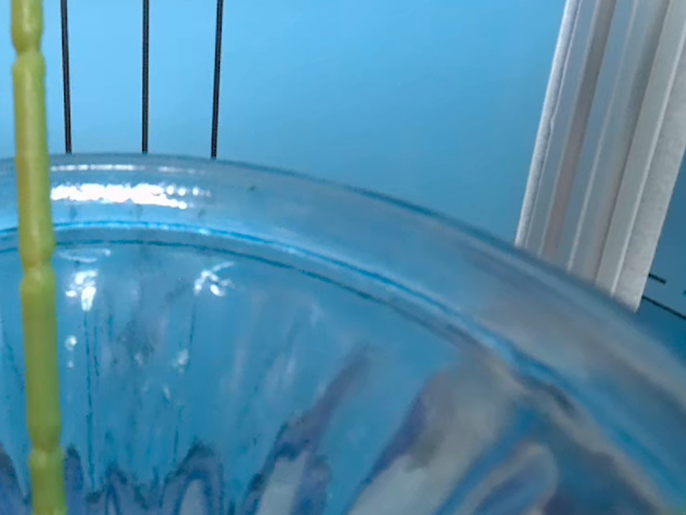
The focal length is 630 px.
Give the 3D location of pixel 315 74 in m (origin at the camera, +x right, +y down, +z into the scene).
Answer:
(-0.015, -0.084, 0.319)

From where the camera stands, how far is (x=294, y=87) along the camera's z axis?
316 mm

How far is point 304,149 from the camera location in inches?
13.00

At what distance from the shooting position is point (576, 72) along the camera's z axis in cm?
37.6

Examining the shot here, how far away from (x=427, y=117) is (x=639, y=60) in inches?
3.68

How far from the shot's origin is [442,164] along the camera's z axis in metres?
0.373

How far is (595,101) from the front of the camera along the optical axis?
37.5cm

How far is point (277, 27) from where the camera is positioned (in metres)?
0.300

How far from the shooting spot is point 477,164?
15.08 inches

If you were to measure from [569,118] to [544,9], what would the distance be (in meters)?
0.054

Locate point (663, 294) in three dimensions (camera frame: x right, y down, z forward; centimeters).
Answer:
(14.5, 1.5, 38.8)

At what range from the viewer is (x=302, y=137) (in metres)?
0.327

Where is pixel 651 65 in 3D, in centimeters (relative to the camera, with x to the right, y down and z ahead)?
(13.3, -8.6, 36.1)

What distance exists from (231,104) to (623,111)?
19.1 cm

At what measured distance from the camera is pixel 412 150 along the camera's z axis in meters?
0.361
